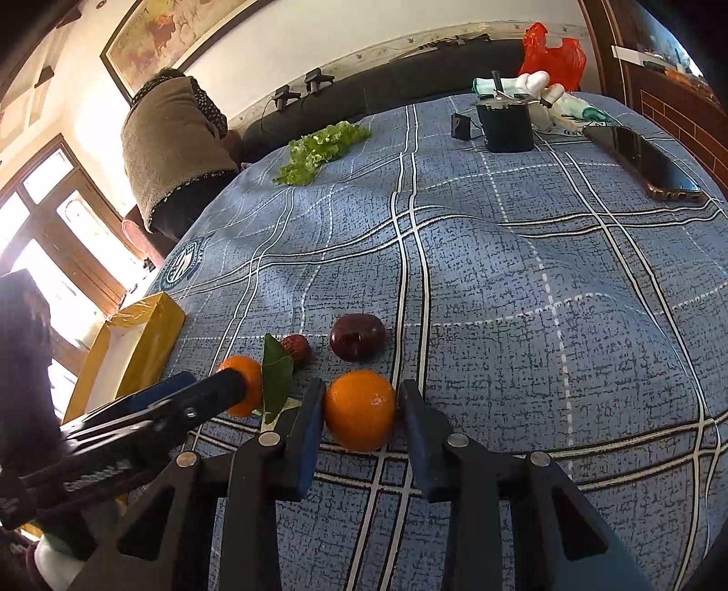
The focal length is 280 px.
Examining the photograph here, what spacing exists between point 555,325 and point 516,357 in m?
0.025

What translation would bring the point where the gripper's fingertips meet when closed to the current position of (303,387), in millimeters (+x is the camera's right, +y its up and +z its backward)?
(-34, -7, -28)

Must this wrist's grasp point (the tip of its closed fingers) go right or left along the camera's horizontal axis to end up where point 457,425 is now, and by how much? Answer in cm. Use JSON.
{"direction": "right", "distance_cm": 4.1}

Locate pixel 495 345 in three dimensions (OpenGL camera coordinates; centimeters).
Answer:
(6.6, -1.5, -12.5)

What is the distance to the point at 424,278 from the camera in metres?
0.170

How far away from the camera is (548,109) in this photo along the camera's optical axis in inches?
7.46

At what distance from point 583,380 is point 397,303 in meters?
0.112

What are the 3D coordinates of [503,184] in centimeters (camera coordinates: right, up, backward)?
(11.7, 10.5, -18.8)

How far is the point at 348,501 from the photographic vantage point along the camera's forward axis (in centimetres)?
10.7

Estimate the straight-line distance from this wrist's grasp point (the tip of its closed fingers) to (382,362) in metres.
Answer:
0.023

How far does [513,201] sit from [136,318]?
46.9cm

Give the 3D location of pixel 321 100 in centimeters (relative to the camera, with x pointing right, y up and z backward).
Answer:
(-20.2, 110.7, -112.7)

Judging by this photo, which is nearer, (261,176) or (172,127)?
(261,176)

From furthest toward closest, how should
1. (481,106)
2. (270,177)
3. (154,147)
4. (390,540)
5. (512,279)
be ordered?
(154,147), (270,177), (481,106), (512,279), (390,540)

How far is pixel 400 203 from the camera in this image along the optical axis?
193mm

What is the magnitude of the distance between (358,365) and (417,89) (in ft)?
4.508

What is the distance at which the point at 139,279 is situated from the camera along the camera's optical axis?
205.8 centimetres

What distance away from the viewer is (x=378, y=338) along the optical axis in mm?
142

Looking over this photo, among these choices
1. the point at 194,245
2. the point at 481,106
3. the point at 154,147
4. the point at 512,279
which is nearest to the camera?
the point at 512,279

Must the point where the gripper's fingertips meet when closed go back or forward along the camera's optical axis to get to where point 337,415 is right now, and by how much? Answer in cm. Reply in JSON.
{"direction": "back", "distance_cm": 2.5}

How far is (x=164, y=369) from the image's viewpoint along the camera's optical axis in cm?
23.8

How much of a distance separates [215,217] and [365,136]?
1.039 ft

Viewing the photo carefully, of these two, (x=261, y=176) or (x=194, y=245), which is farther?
(x=261, y=176)

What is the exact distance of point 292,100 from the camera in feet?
4.045

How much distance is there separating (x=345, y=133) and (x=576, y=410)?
18.04 inches

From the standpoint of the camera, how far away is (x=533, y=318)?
119 millimetres

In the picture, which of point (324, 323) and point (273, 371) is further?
point (324, 323)
